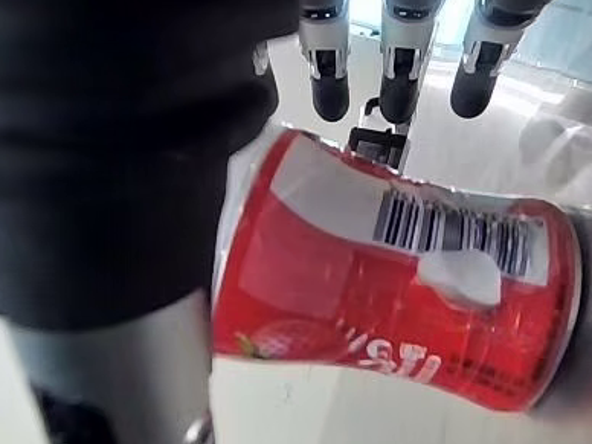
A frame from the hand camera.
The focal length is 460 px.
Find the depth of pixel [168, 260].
6.5 cm.
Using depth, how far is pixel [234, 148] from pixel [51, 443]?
5.4 cm.
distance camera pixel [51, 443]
7.5 cm.
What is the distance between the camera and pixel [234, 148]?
6.5 cm.
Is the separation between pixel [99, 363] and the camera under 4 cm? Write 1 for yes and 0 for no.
0
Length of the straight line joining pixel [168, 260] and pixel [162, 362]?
1.7 cm.
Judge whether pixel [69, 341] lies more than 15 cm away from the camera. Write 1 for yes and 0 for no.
0
